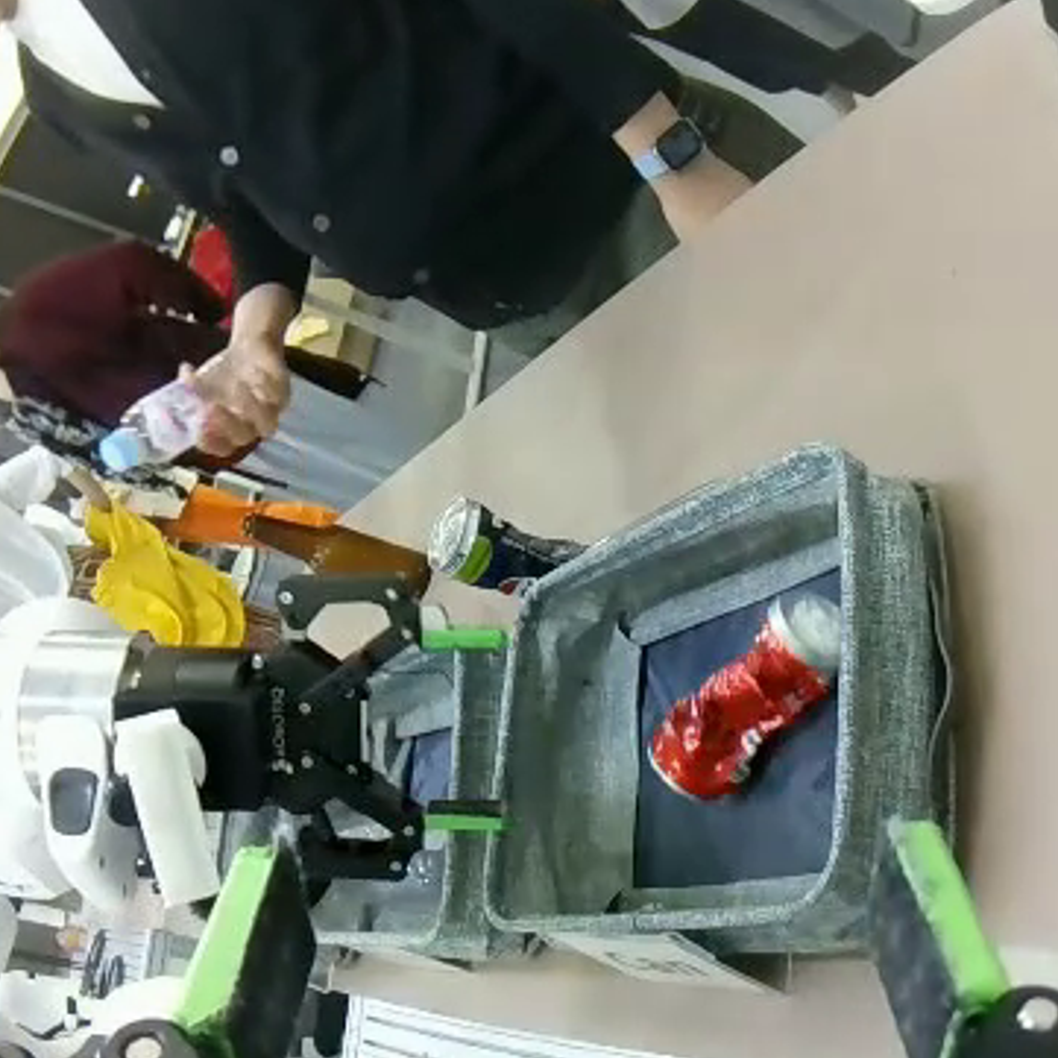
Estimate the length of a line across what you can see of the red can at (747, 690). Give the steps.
Actual size ≈ 4.3 cm
Endpoints: (724, 667), (783, 725)
Size in the image = sqrt((783 - 724)^2 + (725 - 667)^2) = 83 px
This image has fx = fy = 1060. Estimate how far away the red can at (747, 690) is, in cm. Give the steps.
Distance = focal length * actual size / size in the image = 1060 * 4.3 / 83 = 54.9 cm
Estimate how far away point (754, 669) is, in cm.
53.6
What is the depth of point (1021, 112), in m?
0.519
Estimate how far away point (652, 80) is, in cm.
77.9
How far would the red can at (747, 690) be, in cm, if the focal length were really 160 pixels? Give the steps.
Distance = focal length * actual size / size in the image = 160 * 4.3 / 83 = 8.3 cm
